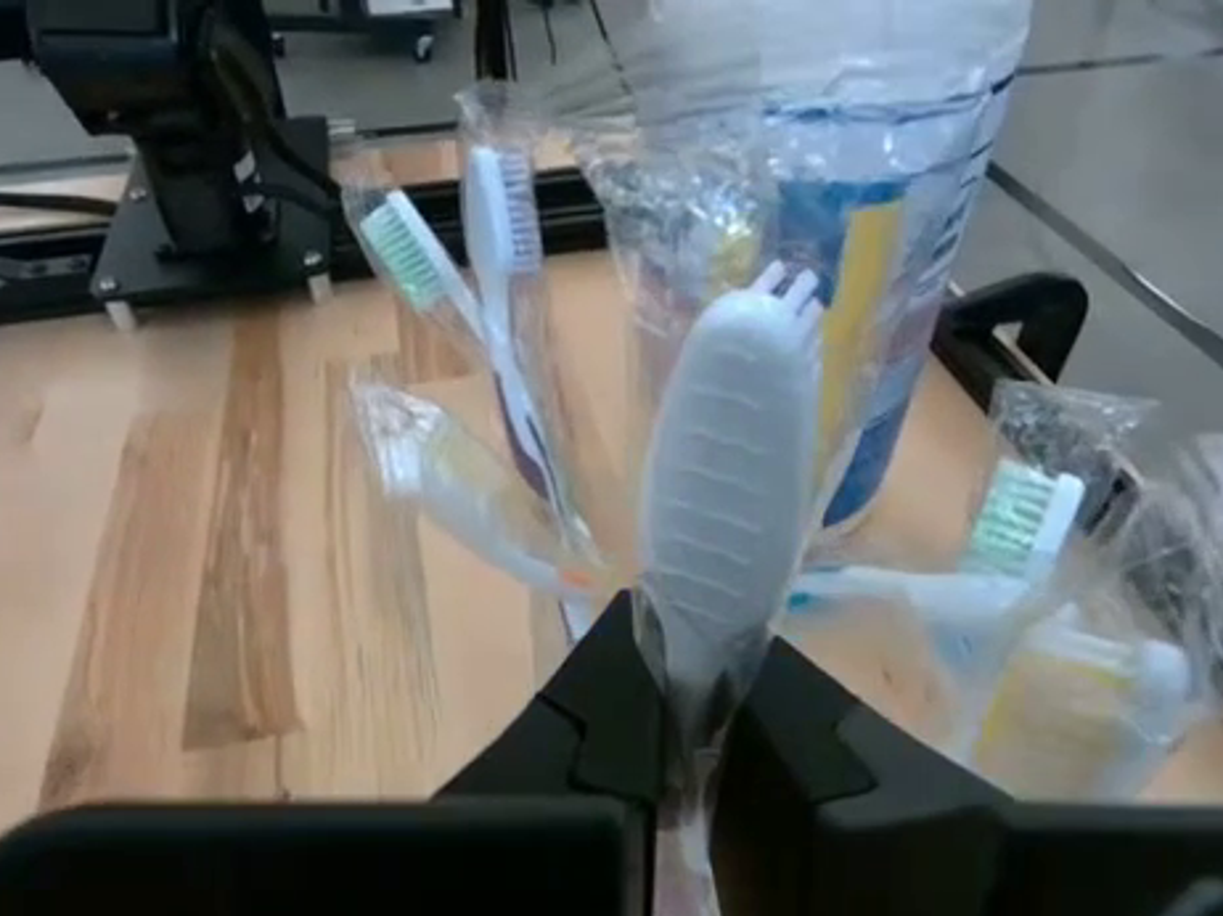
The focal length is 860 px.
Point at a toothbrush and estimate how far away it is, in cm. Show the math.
Location: (729, 467)
Edge pixels: (640, 504), (812, 512)
Size in the image = sqrt((812 - 640)^2 + (512 - 504)^2) = 172 px
Real size ≈ 1.6 cm
Distance from the camera = focal length * real size / size in the image = 860 * 1.6 / 172 = 8.0 cm
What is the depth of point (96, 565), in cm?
34.8
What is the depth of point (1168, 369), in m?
1.835
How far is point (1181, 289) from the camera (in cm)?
205.4
